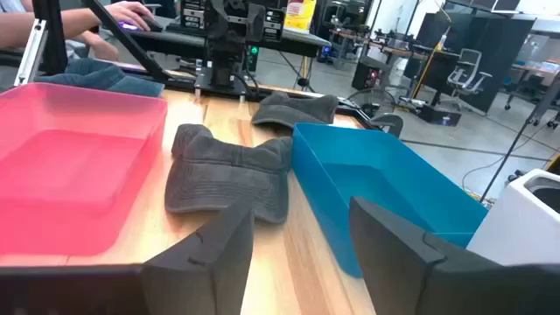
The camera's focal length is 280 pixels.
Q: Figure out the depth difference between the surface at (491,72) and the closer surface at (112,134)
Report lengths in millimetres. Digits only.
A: 4166
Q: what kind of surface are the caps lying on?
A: a light wooden tabletop
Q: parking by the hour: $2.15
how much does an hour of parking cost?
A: an hour of parking costs $2.15.
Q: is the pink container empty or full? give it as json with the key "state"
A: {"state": "empty"}
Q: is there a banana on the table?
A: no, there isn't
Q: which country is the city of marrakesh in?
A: morocco
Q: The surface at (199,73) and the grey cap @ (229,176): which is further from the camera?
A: surface at (199,73)
